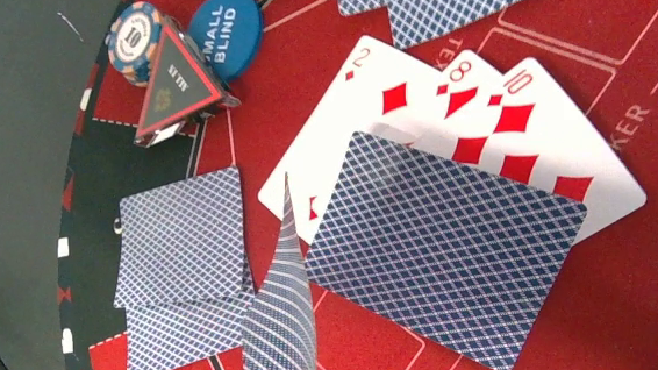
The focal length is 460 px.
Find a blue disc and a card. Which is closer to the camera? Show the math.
Blue disc: pixel (227, 23), depth: about 22.7 cm
Card: pixel (377, 93), depth: about 18.6 cm
Depths: 18.6 < 22.7
Closer to the camera: card
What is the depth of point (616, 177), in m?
0.142
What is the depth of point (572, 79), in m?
0.153
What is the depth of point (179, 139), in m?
0.242
